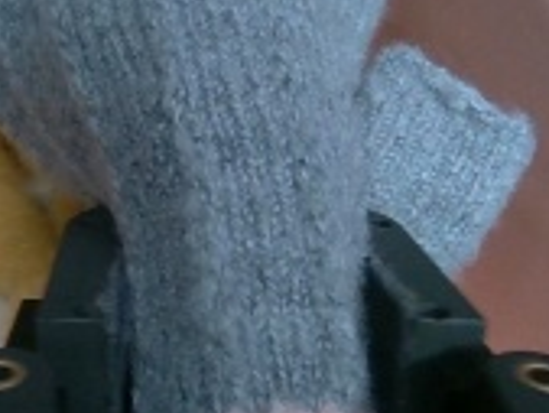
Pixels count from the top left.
Distance of the grey knit glove at 209,73 from the lens?
Answer:
89 millimetres
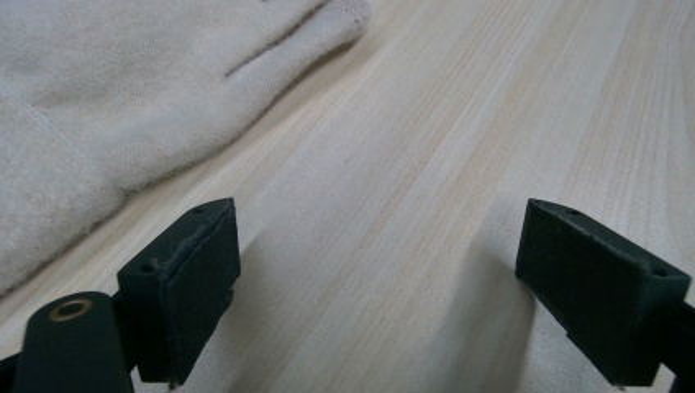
Distance of the spot at 435,99 from the lens?
Answer:
134 millimetres
